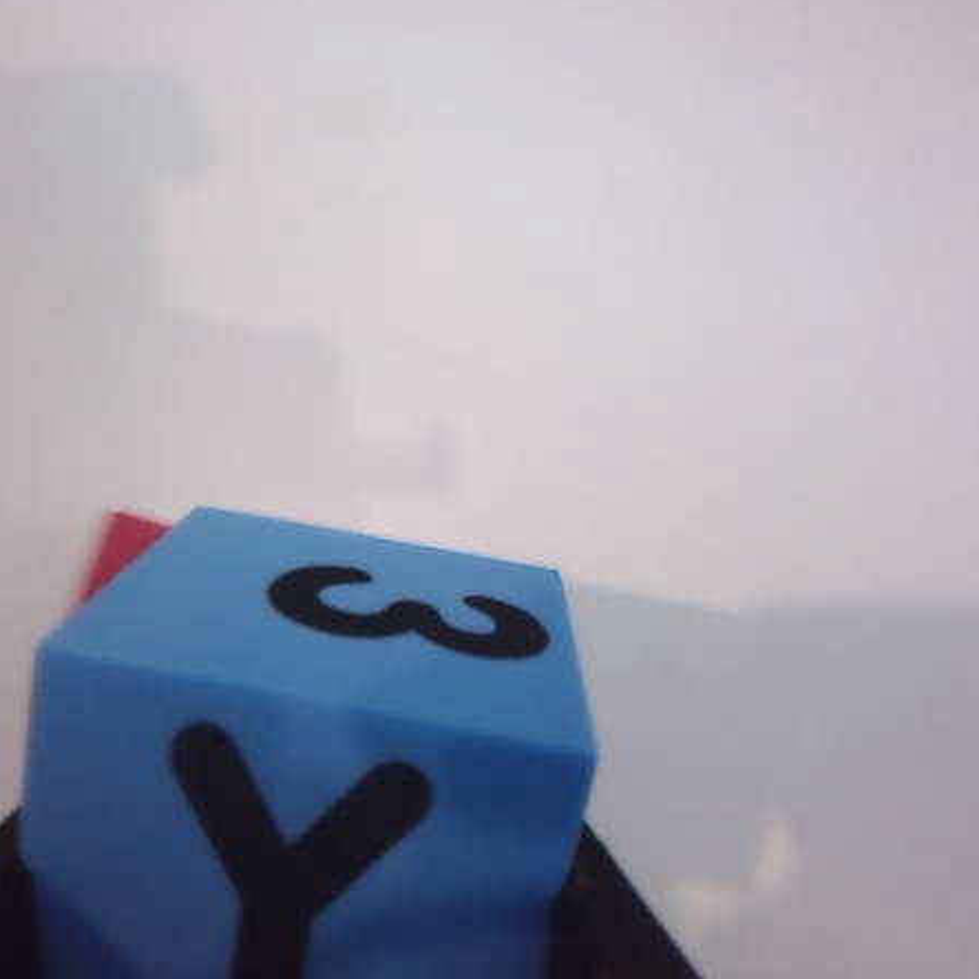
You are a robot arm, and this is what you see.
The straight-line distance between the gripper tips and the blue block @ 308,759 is 10 millimetres.
